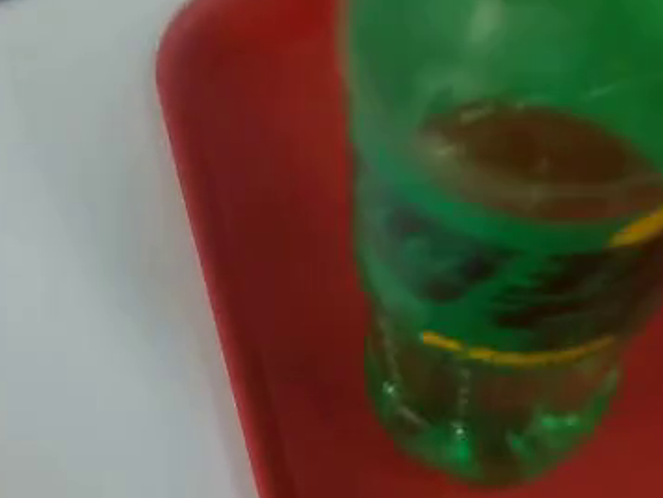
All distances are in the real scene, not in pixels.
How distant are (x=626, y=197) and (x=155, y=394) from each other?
0.19 m

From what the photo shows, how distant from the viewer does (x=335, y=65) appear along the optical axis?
1.190ft

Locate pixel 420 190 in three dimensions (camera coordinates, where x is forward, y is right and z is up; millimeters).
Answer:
(170, 13, 9)

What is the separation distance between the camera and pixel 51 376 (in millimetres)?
325

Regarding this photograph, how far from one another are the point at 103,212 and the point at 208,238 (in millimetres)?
42

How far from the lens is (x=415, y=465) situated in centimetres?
30.5

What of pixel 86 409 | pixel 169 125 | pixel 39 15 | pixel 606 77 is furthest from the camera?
pixel 39 15

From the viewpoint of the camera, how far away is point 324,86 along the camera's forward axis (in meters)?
0.36

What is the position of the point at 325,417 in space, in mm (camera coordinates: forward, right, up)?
(311, -2, -46)

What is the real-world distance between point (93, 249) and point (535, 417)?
0.494ft

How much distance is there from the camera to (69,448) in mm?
315

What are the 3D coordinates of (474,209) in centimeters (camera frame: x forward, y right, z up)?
(16.5, 2.1, 0.6)

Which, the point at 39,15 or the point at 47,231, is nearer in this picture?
the point at 47,231

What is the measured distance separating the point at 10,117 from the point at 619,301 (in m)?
0.23

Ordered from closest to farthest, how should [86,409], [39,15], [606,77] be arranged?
1. [606,77]
2. [86,409]
3. [39,15]

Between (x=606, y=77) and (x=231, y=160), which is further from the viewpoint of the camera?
(x=231, y=160)

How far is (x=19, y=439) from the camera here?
1.042ft

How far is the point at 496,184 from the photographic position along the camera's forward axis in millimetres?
161

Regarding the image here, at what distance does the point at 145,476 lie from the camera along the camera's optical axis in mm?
310

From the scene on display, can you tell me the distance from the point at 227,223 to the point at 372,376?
6.5 centimetres

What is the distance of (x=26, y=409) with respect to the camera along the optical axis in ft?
1.05

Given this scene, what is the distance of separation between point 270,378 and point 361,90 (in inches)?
6.14

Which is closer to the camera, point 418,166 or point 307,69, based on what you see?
point 418,166
